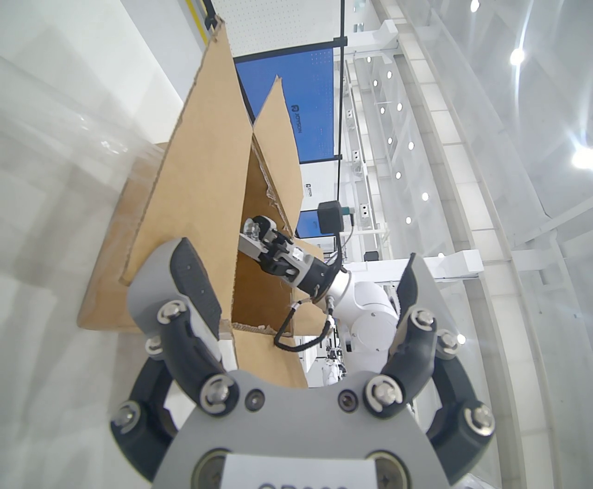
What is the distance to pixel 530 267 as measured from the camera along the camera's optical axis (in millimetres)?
3647

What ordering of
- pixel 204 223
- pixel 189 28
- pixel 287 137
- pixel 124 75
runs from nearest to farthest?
pixel 204 223, pixel 124 75, pixel 287 137, pixel 189 28

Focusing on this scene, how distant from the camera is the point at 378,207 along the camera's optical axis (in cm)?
648.7

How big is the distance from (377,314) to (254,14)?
242.1cm

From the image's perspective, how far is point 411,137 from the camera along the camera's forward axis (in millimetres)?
5682

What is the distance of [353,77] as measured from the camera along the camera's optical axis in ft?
23.453

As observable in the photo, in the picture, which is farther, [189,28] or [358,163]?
[358,163]

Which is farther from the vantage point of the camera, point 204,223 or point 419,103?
point 419,103

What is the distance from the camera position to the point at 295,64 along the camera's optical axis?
201.5 cm

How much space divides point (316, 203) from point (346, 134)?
363.7cm

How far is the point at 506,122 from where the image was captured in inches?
145.85

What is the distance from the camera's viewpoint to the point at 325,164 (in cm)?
327.9

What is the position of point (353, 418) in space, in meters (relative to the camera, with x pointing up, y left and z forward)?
(-0.044, -0.013, 0.054)

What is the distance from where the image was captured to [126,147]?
0.269 meters

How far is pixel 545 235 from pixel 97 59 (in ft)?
17.349

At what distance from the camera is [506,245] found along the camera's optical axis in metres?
3.985

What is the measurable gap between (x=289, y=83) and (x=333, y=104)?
54.9 cm

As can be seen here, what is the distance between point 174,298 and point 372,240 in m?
6.645

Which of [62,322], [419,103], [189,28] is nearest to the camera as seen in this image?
[62,322]

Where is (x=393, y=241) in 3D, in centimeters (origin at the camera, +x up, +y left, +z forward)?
(8.0, -254.9, 625.1)

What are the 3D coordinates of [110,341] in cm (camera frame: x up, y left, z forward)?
(-10.7, 21.4, 23.3)

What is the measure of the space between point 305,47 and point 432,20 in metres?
5.713

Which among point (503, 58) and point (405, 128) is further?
point (405, 128)
